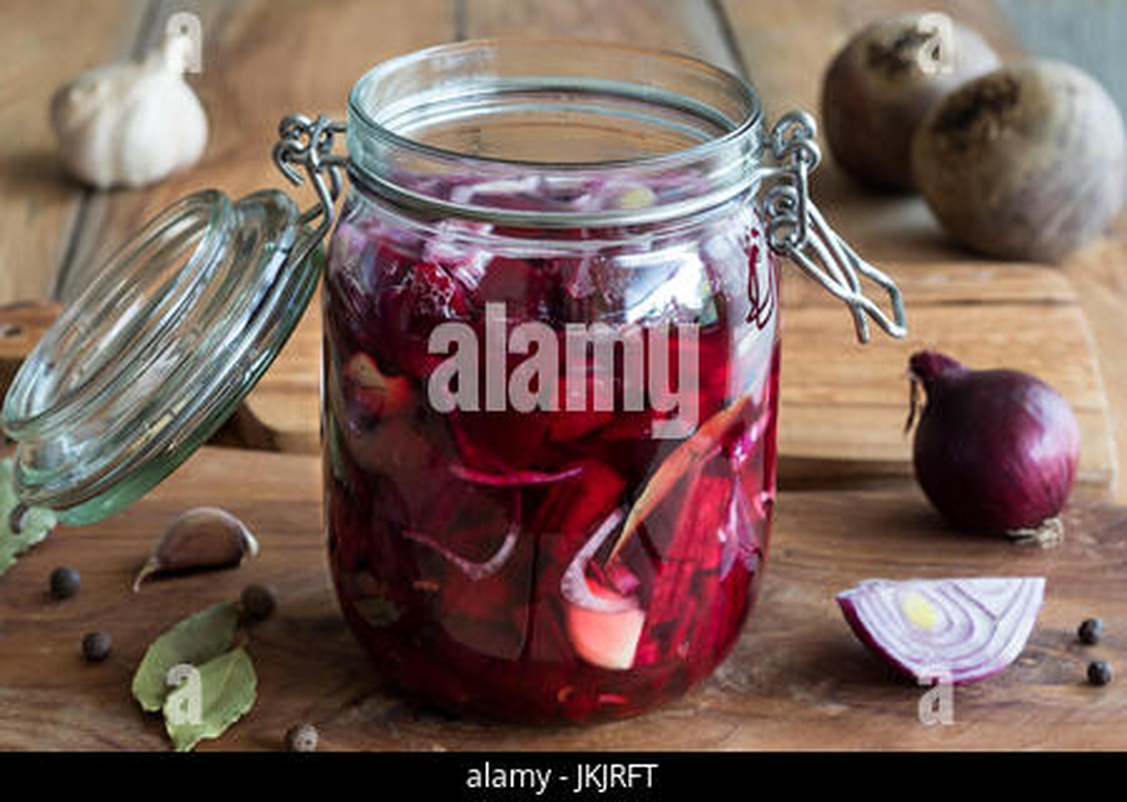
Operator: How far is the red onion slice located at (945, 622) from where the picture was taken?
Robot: 527 mm
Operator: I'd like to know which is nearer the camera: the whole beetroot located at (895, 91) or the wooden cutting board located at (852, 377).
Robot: The wooden cutting board
